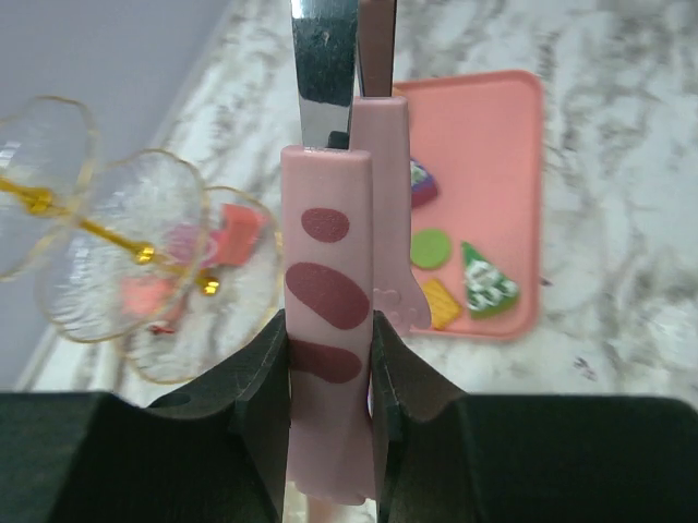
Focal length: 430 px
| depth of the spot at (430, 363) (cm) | 41.3 |
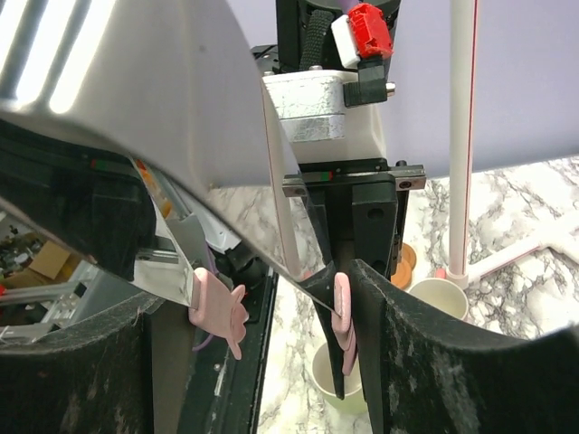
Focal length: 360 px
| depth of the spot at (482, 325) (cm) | 54.7 |
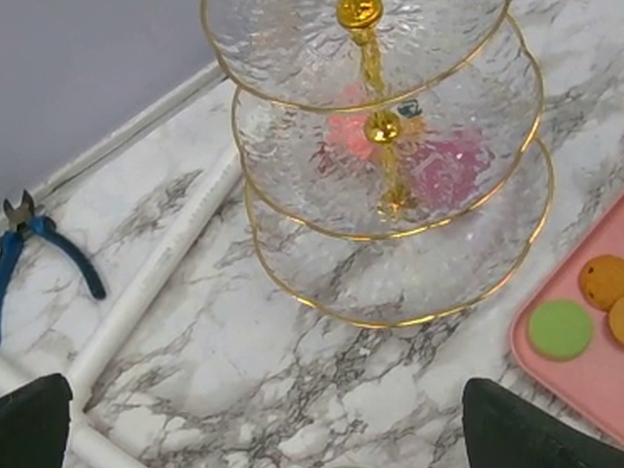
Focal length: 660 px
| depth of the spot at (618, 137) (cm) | 54.6 |
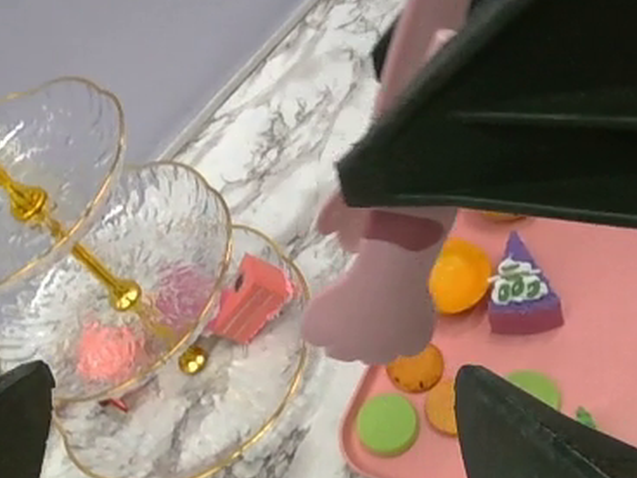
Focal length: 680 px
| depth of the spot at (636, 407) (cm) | 44.1 |
